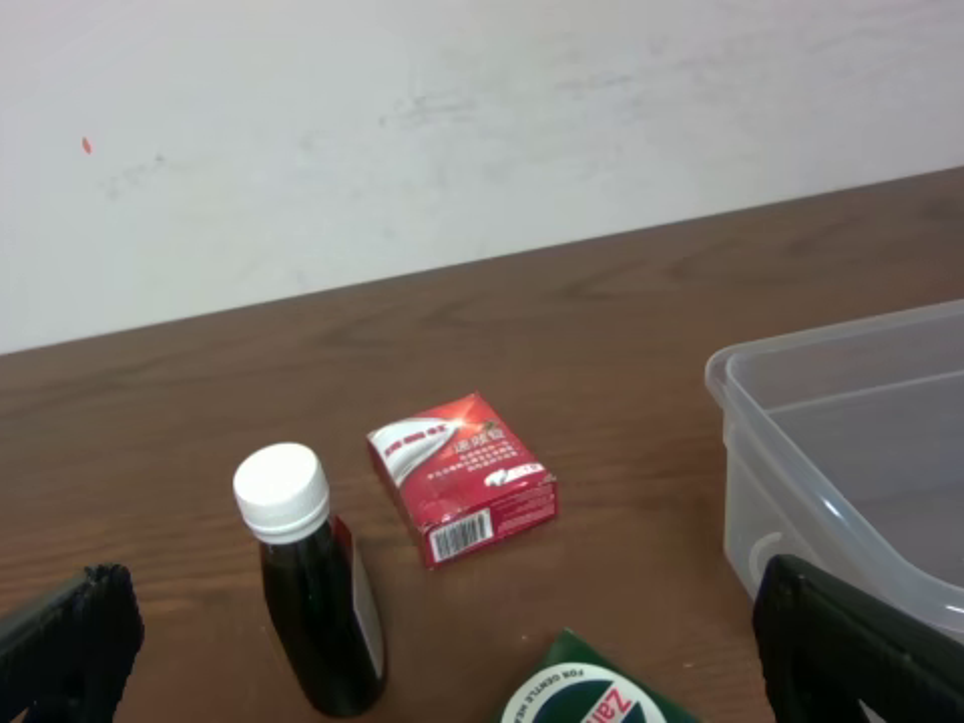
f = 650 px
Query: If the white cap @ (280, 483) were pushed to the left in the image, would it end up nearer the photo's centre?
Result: no
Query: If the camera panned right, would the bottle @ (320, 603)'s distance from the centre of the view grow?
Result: yes
